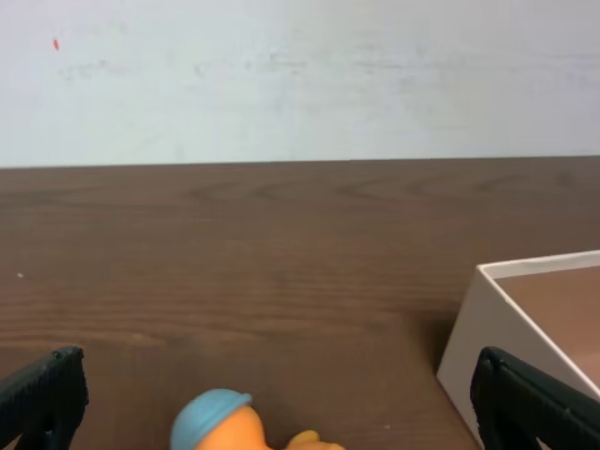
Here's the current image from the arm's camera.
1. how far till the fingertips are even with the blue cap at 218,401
About 3.2 inches
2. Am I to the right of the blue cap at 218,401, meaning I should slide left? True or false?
True
